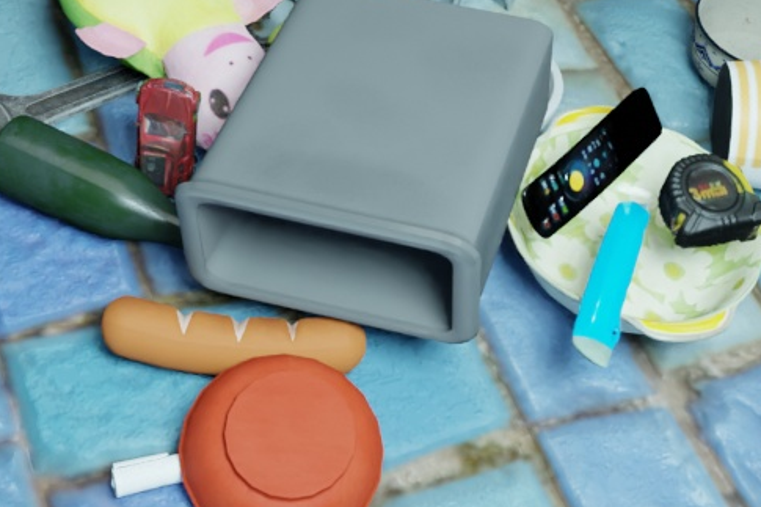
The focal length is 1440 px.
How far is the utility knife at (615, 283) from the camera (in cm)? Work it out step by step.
Edges: (631, 201), (591, 361)
True span parallel to the image plane ~ 10.8 cm
Apparent span = sqrt((631 - 591)**2 + (361 - 201)**2) = 165 px
Distance from the camera = focal length * true span / apparent span = 1440 * 10.8 / 165 = 94.3 cm
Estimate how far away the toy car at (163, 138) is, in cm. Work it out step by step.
Edges: (170, 78), (167, 196)
True span parallel to the image plane ~ 8.1 cm
Apparent span = sqrt((170 - 167)**2 + (196 - 78)**2) = 118 px
Distance from the camera = focal length * true span / apparent span = 1440 * 8.1 / 118 = 98.8 cm
